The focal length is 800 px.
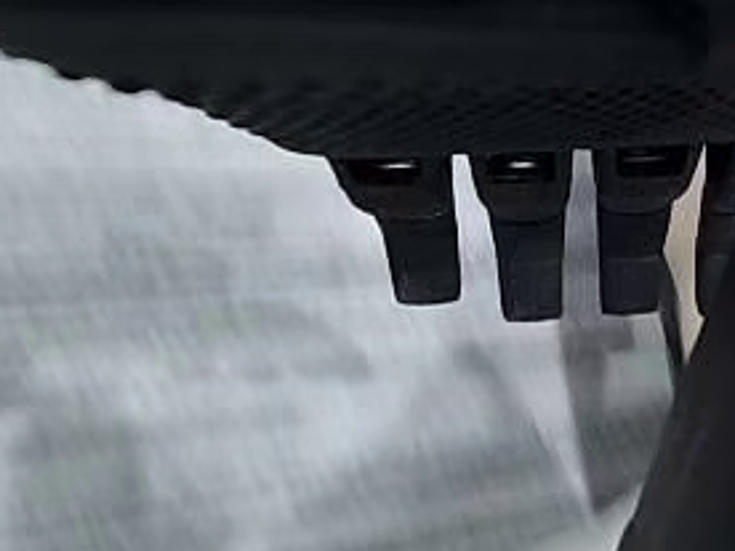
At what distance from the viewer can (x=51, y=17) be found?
7.2 centimetres

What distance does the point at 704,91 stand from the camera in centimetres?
7.5

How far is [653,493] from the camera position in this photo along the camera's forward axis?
0.282ft

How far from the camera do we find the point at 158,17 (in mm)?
71

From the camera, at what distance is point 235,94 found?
81 millimetres

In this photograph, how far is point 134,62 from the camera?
7.5 centimetres

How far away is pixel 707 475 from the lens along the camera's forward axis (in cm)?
7.4
